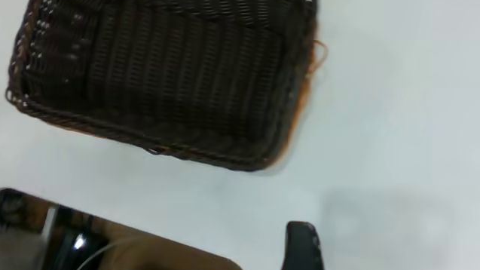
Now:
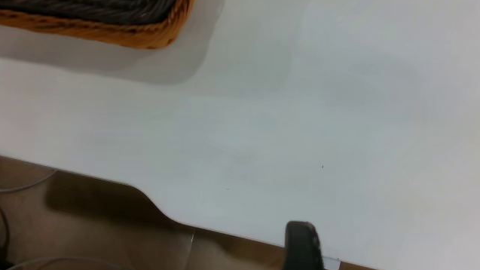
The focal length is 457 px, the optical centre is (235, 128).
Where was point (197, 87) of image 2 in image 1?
[286, 178]
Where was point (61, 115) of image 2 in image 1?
[177, 193]
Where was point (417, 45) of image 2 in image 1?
out of view
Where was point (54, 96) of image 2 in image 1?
[172, 177]
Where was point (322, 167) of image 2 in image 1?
[390, 257]
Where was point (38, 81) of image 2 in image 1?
[159, 164]
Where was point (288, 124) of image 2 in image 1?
[363, 216]
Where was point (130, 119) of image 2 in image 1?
[231, 201]
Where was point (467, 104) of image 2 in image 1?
out of view
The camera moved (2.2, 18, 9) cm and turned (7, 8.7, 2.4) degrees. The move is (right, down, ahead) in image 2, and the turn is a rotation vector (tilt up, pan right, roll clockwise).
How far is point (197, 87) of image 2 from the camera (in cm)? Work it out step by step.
Match in image 1: (286, 178)
Lens distortion: small
With the camera's turn undone = (286, 178) rotated by (-7, -8.7, -2.4) degrees = (220, 234)
Shift in y = 234 - 87 = 147 px
Pixels from centre = 234 - 128 = 106 px
Depth = (focal length · move down - pixels from centre · move ahead) / shift = (457 · 18 - 106 · 9) / 147 = (8226 - 954) / 147 = 7272 / 147 = 49.5 cm
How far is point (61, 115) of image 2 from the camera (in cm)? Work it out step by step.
Match in image 1: (177, 193)
Lens distortion: small
With the camera's turn undone = (177, 193) rotated by (-7, -8.7, -2.4) degrees = (106, 258)
Shift in y = 258 - 115 = 143 px
Pixels from centre = 258 - 128 = 130 px
Depth = (focal length · move down - pixels from centre · move ahead) / shift = (457 · 18 - 130 · 9) / 143 = (8226 - 1170) / 143 = 7056 / 143 = 49.3 cm
